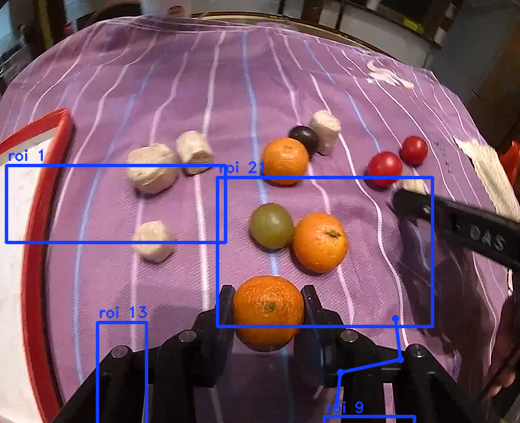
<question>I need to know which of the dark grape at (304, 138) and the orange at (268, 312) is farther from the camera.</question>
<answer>The dark grape.</answer>
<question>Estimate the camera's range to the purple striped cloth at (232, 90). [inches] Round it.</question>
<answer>Around 9 in.</answer>
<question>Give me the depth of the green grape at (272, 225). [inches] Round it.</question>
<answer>Around 5 in.</answer>
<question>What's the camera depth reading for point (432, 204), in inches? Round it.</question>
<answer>Around 4 in.</answer>
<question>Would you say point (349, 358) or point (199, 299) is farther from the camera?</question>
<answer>Point (199, 299).</answer>
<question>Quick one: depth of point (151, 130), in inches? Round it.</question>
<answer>Around 7 in.</answer>
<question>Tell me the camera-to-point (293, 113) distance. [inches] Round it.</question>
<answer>Around 8 in.</answer>
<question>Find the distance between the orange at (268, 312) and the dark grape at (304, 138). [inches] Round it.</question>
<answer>Around 5 in.</answer>
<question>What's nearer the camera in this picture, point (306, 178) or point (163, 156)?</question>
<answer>Point (163, 156).</answer>
